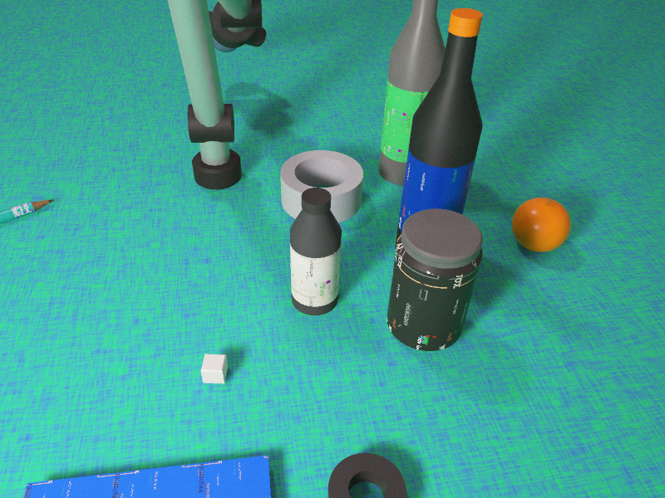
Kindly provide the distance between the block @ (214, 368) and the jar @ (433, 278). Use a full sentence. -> The actual distance between the block @ (214, 368) and the jar @ (433, 278) is close to 0.232 metres.
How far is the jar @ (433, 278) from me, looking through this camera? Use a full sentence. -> The estimated depth of the jar @ (433, 278) from the camera is 0.542 metres.
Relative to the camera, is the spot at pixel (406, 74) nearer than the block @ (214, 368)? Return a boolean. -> False
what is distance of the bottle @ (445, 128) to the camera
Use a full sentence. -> The bottle @ (445, 128) lies at roughly 0.593 metres from the camera.
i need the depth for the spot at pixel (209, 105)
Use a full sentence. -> From the viewpoint of this photo, the spot at pixel (209, 105) is 0.736 metres away.
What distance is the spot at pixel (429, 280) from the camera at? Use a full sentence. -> The scene depth at the spot at pixel (429, 280) is 0.545 metres.
